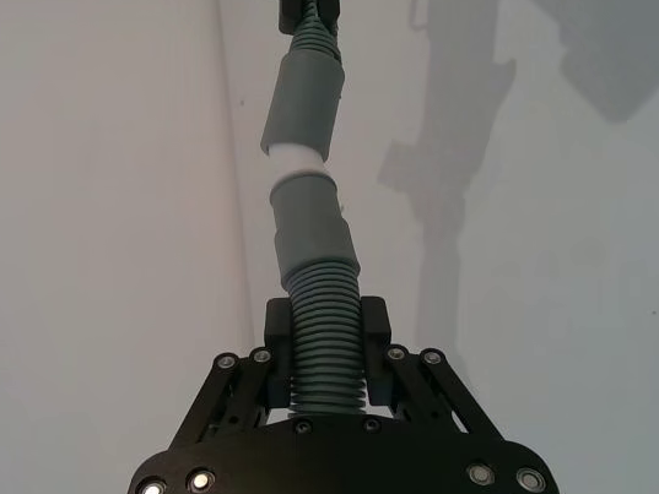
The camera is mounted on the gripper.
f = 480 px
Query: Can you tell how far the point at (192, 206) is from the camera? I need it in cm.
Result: Around 56.6 centimetres.
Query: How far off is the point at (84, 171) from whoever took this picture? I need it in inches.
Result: Somewhere near 20.0 inches.
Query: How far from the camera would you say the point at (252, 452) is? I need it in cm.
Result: It's roughly 10.0 centimetres from the lens.
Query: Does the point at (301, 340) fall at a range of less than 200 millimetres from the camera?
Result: yes
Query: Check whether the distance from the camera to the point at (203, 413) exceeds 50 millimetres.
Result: yes
